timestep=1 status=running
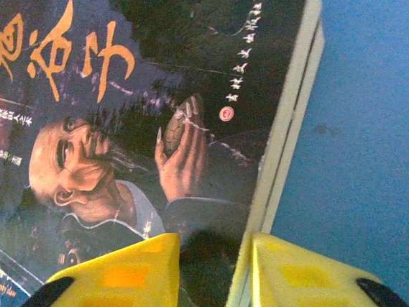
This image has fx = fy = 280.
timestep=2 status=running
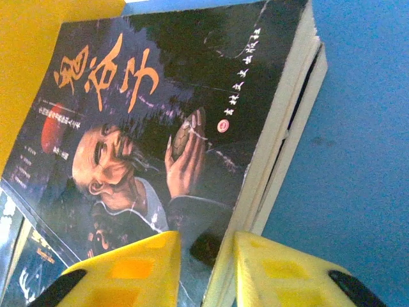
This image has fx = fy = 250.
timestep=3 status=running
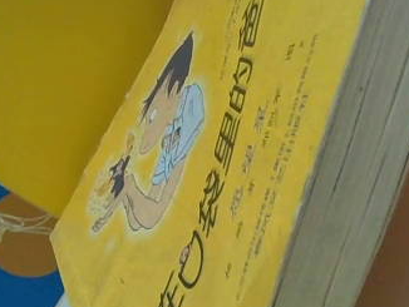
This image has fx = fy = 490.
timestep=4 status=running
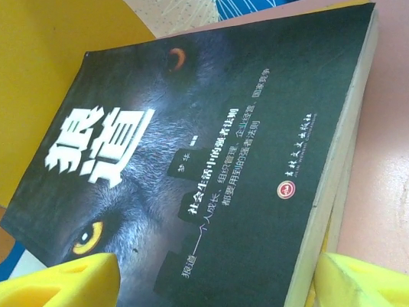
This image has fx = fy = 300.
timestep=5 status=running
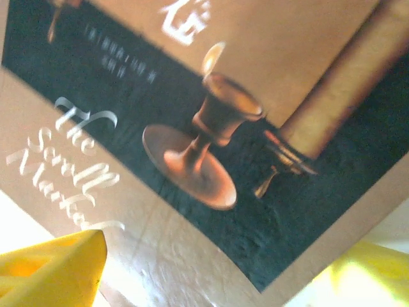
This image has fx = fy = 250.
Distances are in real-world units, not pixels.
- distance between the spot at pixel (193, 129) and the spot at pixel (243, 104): 2 cm
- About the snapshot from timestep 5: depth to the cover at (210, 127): 8 cm
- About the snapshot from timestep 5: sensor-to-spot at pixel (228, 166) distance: 8 cm
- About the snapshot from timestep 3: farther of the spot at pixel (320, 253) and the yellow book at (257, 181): The yellow book at (257, 181)
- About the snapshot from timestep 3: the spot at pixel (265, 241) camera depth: 8 cm
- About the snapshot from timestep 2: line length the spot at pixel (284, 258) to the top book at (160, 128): 8 cm
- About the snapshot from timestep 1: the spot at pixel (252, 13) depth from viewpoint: 9 cm
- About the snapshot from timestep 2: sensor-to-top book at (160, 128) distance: 12 cm
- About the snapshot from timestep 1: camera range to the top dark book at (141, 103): 11 cm
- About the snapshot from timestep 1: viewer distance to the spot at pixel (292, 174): 11 cm
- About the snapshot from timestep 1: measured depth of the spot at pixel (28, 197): 14 cm
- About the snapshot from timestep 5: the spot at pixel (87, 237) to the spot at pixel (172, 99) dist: 5 cm
